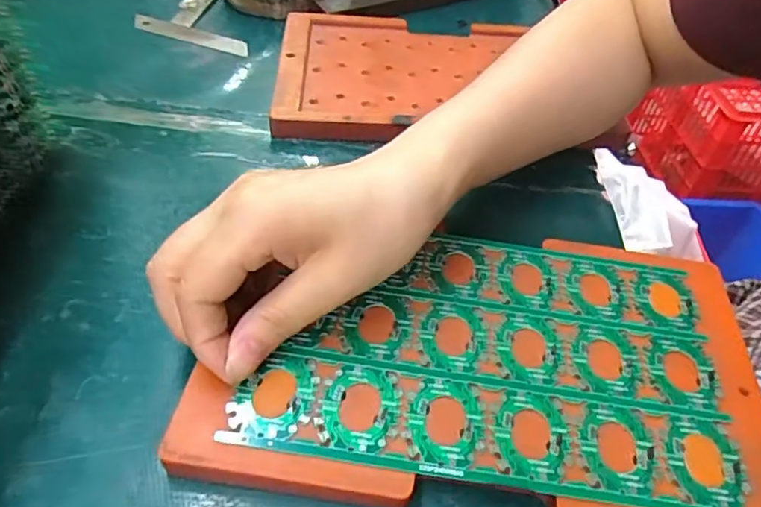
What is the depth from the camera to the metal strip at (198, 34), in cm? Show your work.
Opposite edges: (134, 20), (248, 51)
Actual size across the line of sight ~ 9.3 cm
Size in pixels = sqrt((248 - 134)**2 + (51 - 20)**2) = 118 px
Focal length ~ 570 px
Depth = focal length * actual size / size in pixels = 570 * 9.3 / 118 = 44.9 cm
